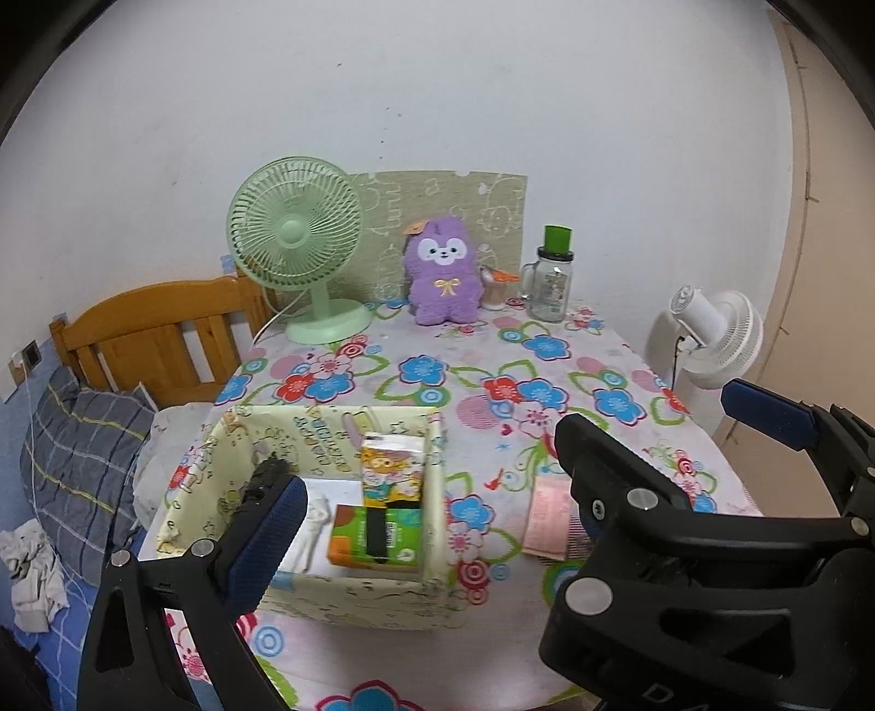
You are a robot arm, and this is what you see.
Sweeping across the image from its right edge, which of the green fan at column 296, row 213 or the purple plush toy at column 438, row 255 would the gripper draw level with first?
the purple plush toy
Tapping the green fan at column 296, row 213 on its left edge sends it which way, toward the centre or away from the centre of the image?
toward the centre
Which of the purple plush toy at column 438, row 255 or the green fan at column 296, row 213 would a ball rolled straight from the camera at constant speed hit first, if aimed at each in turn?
the green fan
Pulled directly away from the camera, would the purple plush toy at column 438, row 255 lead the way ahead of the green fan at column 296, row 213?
yes
